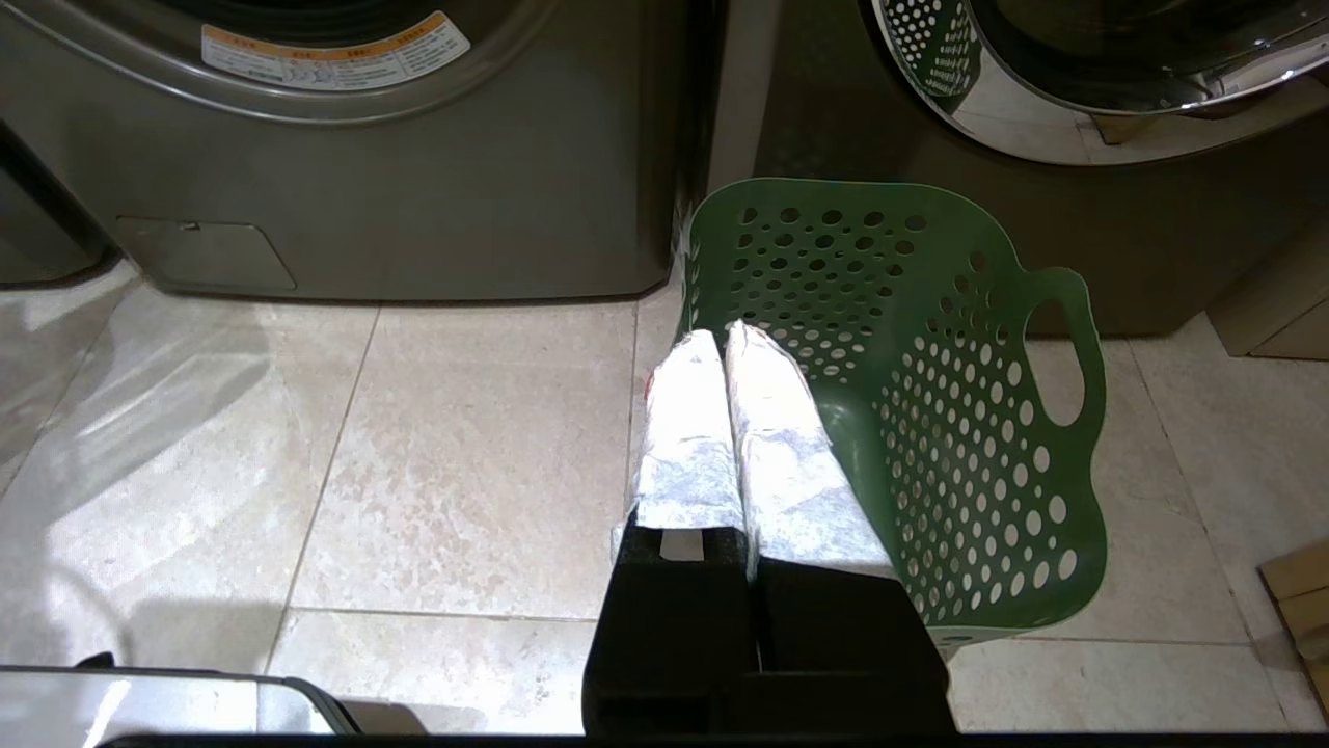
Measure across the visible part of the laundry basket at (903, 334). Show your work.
True span: about 38.6 cm
Edge pixels: (774, 179), (1102, 573)
Span in pixels = sqrt((1102 - 774)^2 + (573 - 179)^2) = 513 px
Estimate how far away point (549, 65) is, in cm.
59.4
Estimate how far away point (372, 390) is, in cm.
80.0
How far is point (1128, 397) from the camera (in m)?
0.85
